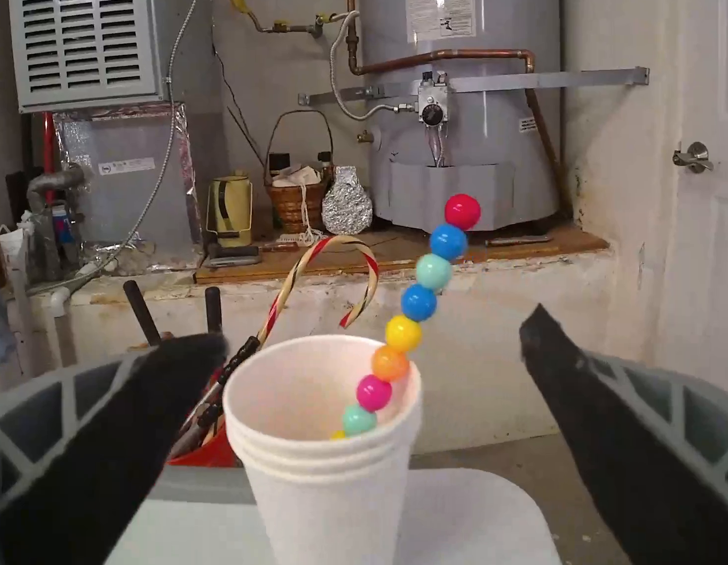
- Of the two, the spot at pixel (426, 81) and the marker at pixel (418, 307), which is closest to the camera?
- The marker at pixel (418, 307)
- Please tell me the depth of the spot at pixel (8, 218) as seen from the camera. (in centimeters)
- Approximately 135.8 centimeters
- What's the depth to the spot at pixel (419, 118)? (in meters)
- Approximately 1.192 meters
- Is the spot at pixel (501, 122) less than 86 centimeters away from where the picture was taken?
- No
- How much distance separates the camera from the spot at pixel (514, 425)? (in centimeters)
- Approximately 146.9 centimeters
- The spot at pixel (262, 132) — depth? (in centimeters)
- Approximately 176.6 centimeters
